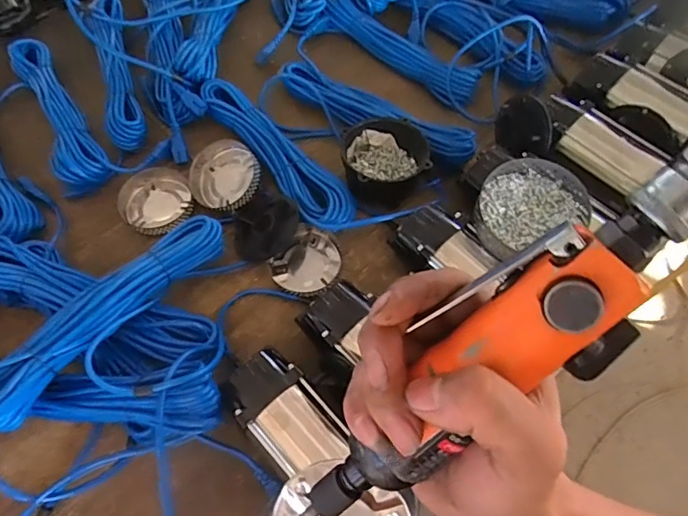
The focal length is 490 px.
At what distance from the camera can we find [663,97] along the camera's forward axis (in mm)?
773

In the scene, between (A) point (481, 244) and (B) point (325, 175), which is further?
(B) point (325, 175)

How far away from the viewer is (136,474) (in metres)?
0.592

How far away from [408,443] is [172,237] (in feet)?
1.742

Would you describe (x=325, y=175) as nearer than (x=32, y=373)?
No

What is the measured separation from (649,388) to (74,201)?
1.643 metres

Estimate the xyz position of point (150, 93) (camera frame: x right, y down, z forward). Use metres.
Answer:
(-0.330, -0.280, 0.841)

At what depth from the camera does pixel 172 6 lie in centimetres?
93.4

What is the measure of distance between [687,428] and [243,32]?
1.679 metres

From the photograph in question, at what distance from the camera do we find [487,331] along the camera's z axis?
0.621 feet

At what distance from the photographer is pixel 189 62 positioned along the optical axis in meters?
0.825

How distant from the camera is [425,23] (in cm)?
93.7

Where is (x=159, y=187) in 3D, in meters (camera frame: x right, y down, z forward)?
(-0.293, -0.111, 0.784)

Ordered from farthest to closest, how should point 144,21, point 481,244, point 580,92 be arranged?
point 144,21 > point 580,92 > point 481,244

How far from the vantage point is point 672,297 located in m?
1.703

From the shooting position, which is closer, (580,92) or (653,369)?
(580,92)

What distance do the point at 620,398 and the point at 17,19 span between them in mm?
1838

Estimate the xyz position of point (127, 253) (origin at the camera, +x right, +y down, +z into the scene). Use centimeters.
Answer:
(-32.4, -0.7, 73.9)

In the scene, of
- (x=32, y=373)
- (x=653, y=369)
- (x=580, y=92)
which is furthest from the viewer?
(x=653, y=369)

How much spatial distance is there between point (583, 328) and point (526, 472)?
0.055 m

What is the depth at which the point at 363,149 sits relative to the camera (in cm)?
78.6

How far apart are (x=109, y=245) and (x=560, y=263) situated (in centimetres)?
71.3

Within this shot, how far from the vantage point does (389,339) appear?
0.198 metres
